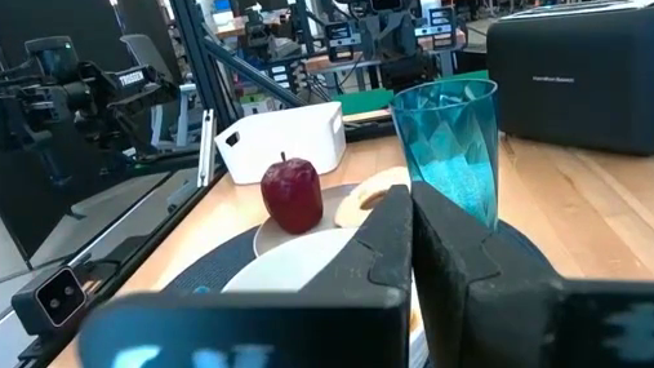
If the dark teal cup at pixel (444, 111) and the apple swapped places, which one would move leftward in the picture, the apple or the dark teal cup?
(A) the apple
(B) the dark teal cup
B
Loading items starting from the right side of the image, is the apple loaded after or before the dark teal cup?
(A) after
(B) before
A
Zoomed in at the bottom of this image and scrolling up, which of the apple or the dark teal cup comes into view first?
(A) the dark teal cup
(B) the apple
B
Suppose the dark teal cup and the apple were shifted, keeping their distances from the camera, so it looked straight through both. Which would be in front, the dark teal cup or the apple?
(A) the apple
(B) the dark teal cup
B
